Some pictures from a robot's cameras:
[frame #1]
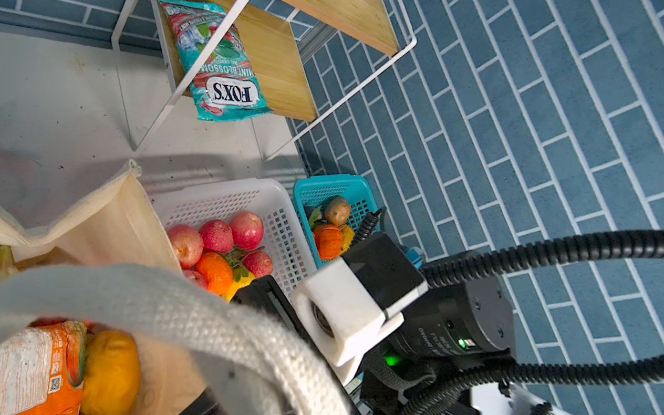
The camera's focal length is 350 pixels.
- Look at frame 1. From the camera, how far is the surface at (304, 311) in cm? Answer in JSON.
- {"answer_cm": 14.1}
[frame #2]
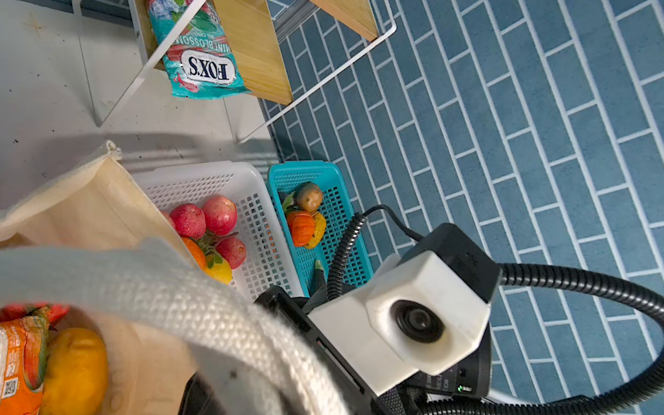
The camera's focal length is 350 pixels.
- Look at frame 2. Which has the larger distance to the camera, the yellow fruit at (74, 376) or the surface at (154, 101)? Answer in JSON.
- {"answer": "surface at (154, 101)"}
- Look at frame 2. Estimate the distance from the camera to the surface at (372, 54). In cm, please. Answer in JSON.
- {"answer_cm": 79.0}
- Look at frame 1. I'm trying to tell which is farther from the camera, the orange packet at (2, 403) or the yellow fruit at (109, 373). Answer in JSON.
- {"answer": "yellow fruit"}
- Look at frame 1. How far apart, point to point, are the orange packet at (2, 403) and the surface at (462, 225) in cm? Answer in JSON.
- {"answer_cm": 74.2}
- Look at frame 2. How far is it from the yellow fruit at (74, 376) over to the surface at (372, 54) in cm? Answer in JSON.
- {"answer_cm": 74.4}
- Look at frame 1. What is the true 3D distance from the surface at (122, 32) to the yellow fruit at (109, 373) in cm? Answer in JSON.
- {"answer_cm": 51.8}
